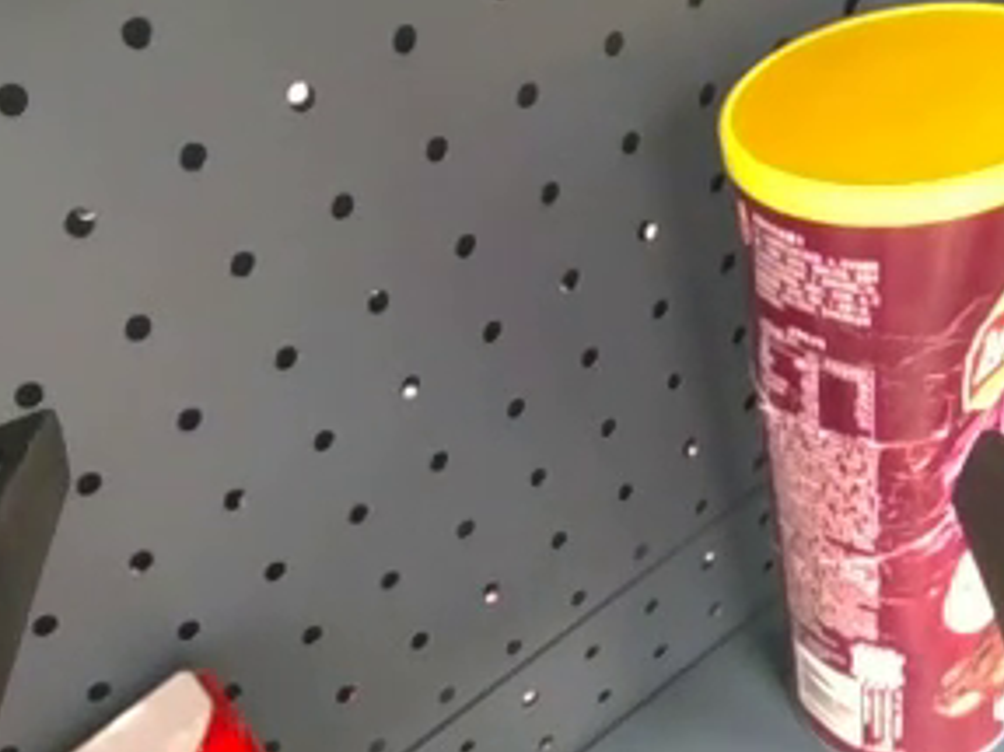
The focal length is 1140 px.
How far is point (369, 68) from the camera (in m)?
0.24
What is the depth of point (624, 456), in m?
0.34
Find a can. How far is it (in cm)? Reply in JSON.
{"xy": [876, 351], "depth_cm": 27.9}
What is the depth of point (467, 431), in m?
0.31
